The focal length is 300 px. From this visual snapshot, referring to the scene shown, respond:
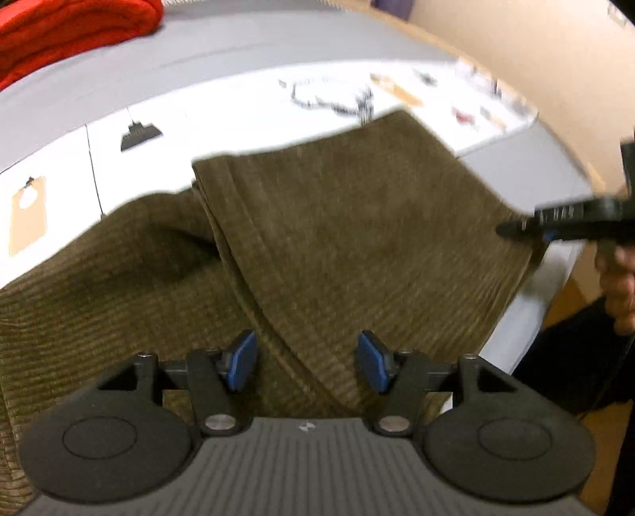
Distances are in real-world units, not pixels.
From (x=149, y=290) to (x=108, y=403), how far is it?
0.440 ft

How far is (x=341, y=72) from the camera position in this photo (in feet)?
1.561

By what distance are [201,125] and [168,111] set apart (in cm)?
6.7

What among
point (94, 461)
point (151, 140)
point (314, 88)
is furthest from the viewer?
point (314, 88)

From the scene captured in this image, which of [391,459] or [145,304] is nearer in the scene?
[391,459]

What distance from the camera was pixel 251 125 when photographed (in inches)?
13.05

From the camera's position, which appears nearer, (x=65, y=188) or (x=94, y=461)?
(x=94, y=461)

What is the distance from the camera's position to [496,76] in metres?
0.923

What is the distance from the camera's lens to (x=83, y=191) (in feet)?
0.782

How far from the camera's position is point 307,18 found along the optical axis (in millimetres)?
731

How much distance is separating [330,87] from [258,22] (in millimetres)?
491

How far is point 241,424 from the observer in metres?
0.061

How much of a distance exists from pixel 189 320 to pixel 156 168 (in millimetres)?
190

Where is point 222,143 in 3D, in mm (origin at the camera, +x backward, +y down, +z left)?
(-304, -138, 99)

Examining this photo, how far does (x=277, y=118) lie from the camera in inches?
13.73

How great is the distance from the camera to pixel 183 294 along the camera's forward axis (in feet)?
0.598

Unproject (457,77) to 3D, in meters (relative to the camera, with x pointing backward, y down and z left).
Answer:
(-0.660, -0.554, -0.432)
